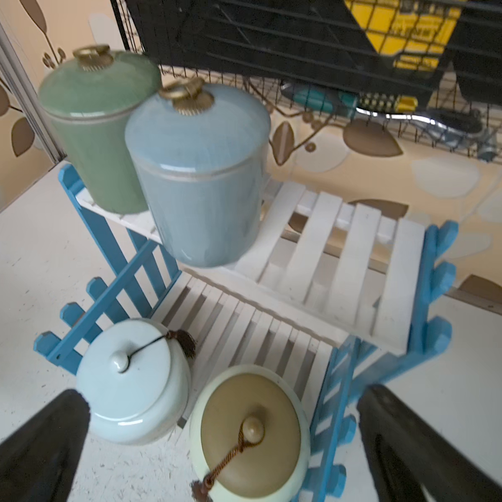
Prompt: The pale blue jar near (x=198, y=131) closer than 2.4 inches to the fingertips? Answer in JSON.
Response: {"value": false}

Prompt: I need to point straight at the yellow-green canister near (x=95, y=89). How much left/right, how much up/down? Give it in inches. Answer in JSON. Positive means right and up.
Response: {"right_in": -3.0, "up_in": 3.6}

Prompt: Along the approach direction, how far must the gripper still advance to reach the yellow-green canister near (x=95, y=89)? Give it in inches. Answer in JSON.
Response: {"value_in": 5.0}

